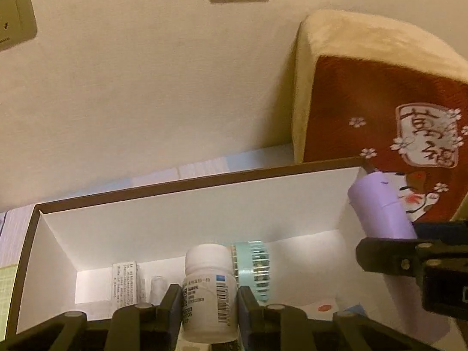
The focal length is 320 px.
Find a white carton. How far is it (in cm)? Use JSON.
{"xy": [123, 281], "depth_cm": 31.0}
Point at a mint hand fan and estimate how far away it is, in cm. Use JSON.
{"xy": [257, 272], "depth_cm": 29.2}
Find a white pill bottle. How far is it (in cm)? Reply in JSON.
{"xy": [206, 285], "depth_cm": 14.1}
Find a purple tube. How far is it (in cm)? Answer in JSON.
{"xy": [380, 211], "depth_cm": 16.2}
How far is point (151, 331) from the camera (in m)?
0.098
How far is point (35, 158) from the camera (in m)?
0.407
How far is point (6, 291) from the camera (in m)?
0.344
